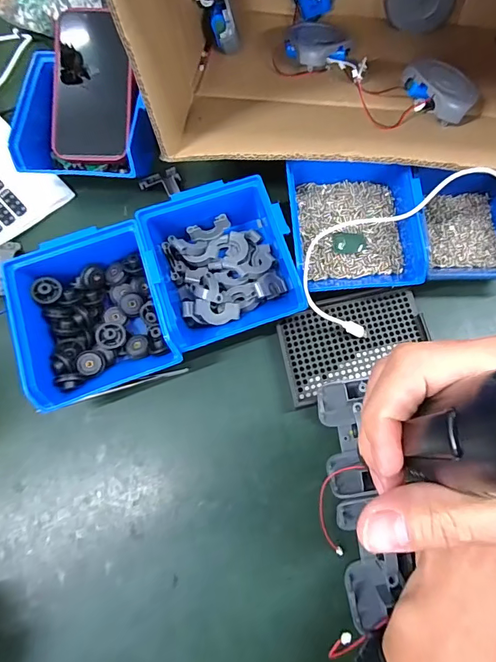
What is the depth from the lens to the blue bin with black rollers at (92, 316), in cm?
36.9
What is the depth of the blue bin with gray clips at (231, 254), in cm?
37.8
